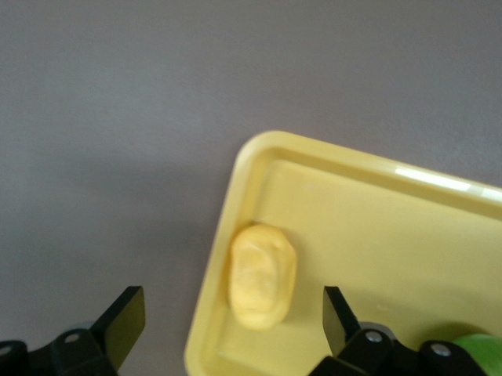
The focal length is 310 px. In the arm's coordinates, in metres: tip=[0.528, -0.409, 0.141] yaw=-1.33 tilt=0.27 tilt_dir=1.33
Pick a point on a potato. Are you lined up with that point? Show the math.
Potato: at (263, 274)
Going straight down, the gripper lands at: (273, 262)
Error right in the picture ≈ -0.009 m
Error up in the picture ≈ -0.010 m
Picture right, in the arm's axes = (cos(yaw), sin(yaw)) = (cos(-1.33), sin(-1.33)) = (0.238, -0.971)
Picture up, in the arm's axes = (-sin(yaw), cos(yaw)) = (0.971, 0.238)
Move = error right × picture right + error up × picture up = -0.009 × (0.238, -0.971) + (-0.010) × (0.971, 0.238) = (-0.012, 0.006) m
Target = tip + move = (0.528, -0.409) + (-0.012, 0.006) = (0.516, -0.403) m
Length of the move = √((-0.012)² + 0.006²) = 0.013 m
Lined up (within 0.02 m)? 0.013 < 0.02, so yes
